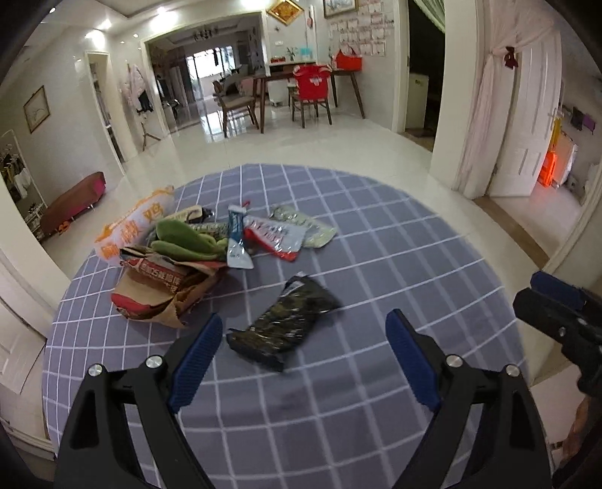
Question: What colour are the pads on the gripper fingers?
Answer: Dark blue

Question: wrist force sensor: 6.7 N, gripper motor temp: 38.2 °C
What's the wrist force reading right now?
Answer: 6.7 N

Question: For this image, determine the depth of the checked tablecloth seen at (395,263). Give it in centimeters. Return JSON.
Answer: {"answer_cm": 18.7}

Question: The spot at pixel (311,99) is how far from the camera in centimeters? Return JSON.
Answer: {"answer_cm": 217.9}

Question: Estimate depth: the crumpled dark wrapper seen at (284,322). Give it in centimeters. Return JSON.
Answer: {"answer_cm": 15.8}

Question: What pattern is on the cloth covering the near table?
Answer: A grid of white lines

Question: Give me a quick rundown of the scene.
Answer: A gripper with two padded fingers is over a covered table, with a dark shiny packet lying between the fingers. A pile of packets, a crumpled paper bag and some green items sits towards the back left of the table. Behind it is a bright room with a shiny floor, a dining table and chairs, and open doorways.

